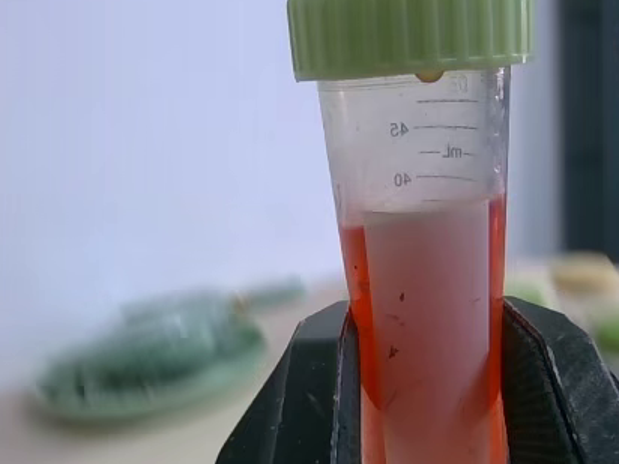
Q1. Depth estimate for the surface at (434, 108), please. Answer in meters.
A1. 0.08 m.

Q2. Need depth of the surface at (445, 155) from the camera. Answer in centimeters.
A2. 8 cm.

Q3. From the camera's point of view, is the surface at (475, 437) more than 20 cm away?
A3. No.

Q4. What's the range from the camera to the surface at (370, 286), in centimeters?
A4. 9 cm.

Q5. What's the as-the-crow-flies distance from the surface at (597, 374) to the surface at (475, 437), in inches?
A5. 1 in.

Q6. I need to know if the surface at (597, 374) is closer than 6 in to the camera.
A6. Yes.

